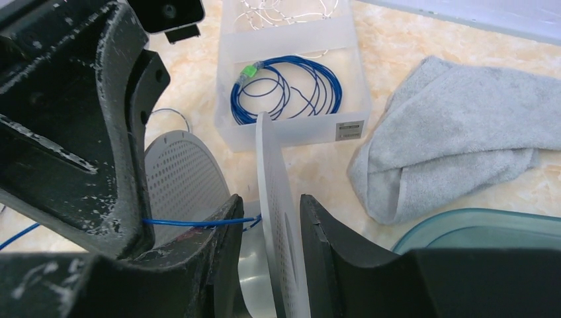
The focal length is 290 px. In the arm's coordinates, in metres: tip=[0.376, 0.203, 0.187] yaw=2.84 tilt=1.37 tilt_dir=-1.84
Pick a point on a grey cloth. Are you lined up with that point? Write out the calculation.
Grey cloth: pixel (472, 118)
Spot straight below the gripper: (273, 200)
Offset right in the image: about 0.182 m
Offset up in the image: about 0.119 m
Image right, in the arm's axes = (cos(yaw), sin(yaw)) = (cos(2.84), sin(2.84)) = (-0.955, 0.297)
Image up, in the arm's axes = (-sin(yaw), cos(yaw)) = (-0.297, -0.955)
Move = offset right * image right + offset up * image up = 0.182 * (-0.955, 0.297) + 0.119 * (-0.297, -0.955) = (-0.209, -0.060) m
Goal = tip + move = (0.376, 0.203) + (-0.209, -0.060) = (0.167, 0.143) m
Length of the move = sqrt((-0.209)^2 + (-0.060)^2) = 0.217 m
Lined up (within 0.02 m)? 0.217 >= 0.02, so no
